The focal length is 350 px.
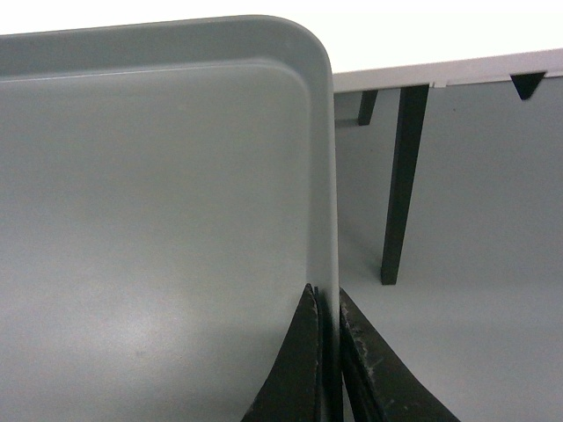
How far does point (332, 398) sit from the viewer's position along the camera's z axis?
85 mm

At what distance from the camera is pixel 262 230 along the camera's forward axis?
119mm

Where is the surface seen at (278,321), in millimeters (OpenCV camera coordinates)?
(-3, 31, 104)

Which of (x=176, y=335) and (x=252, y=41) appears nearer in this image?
(x=176, y=335)

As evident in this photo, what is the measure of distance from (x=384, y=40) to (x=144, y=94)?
224 millimetres

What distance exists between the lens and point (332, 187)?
10.5cm

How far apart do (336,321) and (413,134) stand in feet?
1.900

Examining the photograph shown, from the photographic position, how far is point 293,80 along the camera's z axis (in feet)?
0.493

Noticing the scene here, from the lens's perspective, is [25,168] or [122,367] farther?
[25,168]

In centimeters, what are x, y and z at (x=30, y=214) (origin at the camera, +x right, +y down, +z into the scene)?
(-9.4, 0.0, 12.9)

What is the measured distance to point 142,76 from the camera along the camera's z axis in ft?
0.529

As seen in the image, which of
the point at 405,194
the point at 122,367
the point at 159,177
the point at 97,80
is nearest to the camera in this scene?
the point at 122,367

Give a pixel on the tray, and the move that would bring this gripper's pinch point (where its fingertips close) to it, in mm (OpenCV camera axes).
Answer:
[159, 194], offset (-56, -31, 27)

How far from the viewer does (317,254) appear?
10.4cm

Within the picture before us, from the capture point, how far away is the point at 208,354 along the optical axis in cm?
10.1

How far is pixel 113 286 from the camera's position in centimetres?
11.3

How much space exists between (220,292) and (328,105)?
7.3 cm

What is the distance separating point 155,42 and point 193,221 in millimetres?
87
